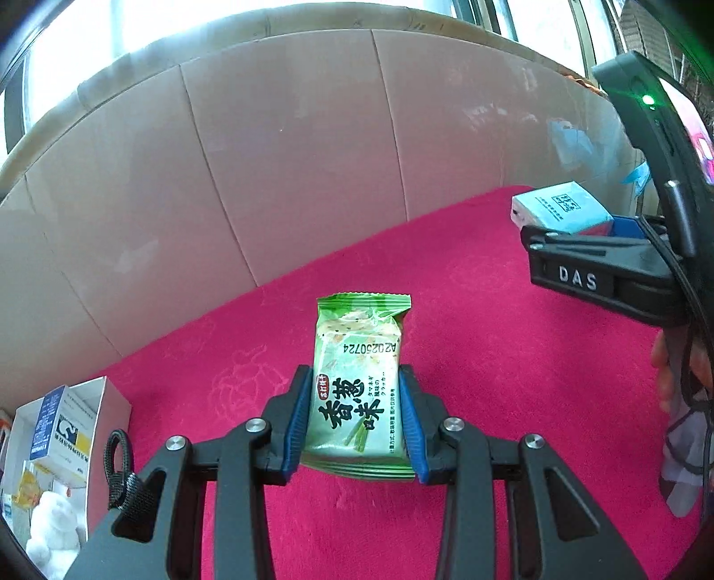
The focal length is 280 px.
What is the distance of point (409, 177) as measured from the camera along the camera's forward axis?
0.987 feet

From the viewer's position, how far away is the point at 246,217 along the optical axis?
24.1 centimetres

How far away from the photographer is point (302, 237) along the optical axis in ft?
0.913

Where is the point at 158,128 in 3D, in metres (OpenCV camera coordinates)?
(-0.172, -0.150, 0.157)

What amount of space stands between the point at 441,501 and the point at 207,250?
0.270 m

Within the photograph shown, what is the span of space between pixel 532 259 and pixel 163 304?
12.32 inches

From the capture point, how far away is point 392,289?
0.739 feet

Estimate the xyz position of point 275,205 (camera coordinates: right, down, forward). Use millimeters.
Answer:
(-78, -93, 248)

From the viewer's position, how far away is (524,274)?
20.3 centimetres

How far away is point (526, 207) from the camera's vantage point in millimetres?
147

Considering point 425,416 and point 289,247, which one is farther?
point 289,247

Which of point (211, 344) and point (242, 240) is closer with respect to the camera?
point (211, 344)

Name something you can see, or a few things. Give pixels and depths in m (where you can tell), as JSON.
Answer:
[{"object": "open white box", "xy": [67, 446]}, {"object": "pink tablecloth", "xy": [491, 357], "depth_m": 0.153}, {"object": "green cracker packet", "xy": [359, 379], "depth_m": 0.111}]

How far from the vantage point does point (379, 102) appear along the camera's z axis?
9.36 inches

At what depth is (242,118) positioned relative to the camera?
0.627ft

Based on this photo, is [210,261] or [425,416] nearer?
[425,416]

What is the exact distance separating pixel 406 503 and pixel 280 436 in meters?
0.077

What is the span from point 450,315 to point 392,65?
273 mm
